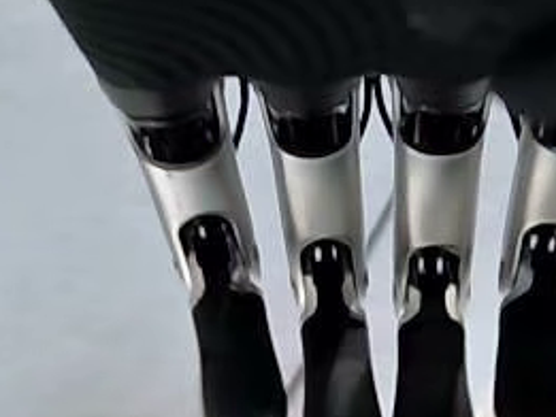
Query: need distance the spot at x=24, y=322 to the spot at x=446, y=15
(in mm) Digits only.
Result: 460
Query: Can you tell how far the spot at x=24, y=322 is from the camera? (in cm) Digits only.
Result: 47.9
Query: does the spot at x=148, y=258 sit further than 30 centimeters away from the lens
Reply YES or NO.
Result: YES.
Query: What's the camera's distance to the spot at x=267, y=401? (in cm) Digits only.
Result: 11.9
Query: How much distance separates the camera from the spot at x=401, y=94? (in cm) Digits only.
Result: 12.2
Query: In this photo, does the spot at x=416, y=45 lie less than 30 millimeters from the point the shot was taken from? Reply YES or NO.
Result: NO.
